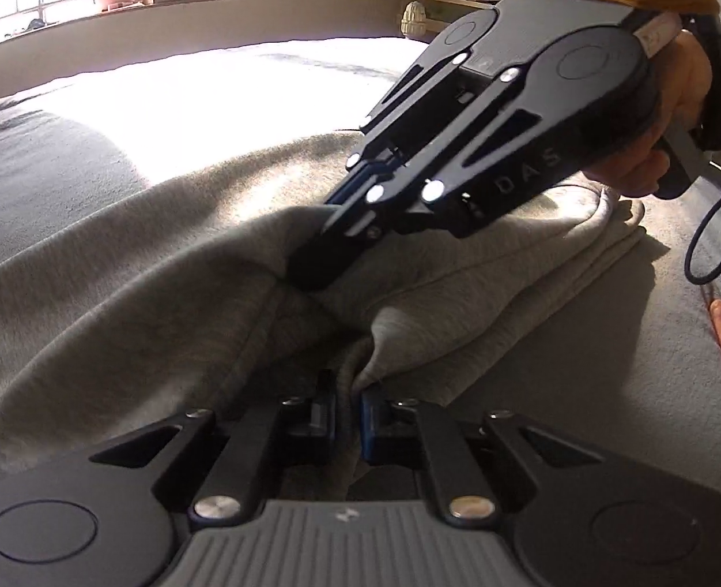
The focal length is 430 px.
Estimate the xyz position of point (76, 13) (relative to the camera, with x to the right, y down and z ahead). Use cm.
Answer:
(-139.1, -137.3, 144.0)

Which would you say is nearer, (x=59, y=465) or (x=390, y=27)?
(x=59, y=465)

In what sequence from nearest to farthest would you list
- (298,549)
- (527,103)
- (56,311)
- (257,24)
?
(298,549), (527,103), (56,311), (257,24)

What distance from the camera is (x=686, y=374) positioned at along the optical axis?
0.685 feet

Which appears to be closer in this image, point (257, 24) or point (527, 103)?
point (527, 103)

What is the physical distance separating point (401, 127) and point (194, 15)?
1706 mm

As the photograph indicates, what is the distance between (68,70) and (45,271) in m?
1.555

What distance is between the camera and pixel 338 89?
587 mm

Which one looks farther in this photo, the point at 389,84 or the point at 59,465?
the point at 389,84

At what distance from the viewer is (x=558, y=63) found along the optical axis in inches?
4.59

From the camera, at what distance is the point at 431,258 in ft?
0.612

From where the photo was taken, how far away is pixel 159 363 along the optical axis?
0.452 ft

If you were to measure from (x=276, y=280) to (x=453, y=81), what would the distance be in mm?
112

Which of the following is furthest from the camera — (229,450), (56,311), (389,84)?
(389,84)

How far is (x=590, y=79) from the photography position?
0.340 ft

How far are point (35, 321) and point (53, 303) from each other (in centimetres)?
1.6

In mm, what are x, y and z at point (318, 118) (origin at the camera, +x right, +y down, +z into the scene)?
(-48, -204, 474)

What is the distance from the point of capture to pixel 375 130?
180 millimetres

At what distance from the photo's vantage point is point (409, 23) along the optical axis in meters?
1.246

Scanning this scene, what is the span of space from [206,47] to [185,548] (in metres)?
1.843

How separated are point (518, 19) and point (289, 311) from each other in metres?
0.157

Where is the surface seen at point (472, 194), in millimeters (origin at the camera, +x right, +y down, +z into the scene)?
(34, -30, 126)

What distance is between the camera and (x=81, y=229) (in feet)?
0.710
